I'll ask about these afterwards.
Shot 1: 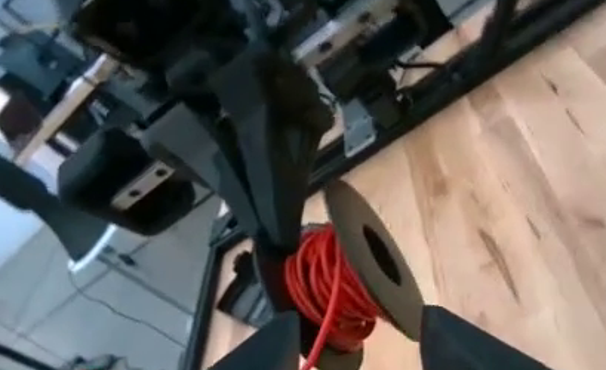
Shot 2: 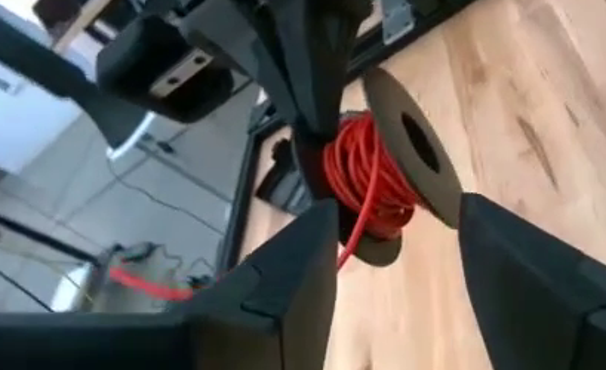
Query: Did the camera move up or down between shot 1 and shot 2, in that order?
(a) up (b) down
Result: b
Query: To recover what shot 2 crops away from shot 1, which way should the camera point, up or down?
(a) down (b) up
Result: b
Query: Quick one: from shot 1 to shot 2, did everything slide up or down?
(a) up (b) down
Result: a
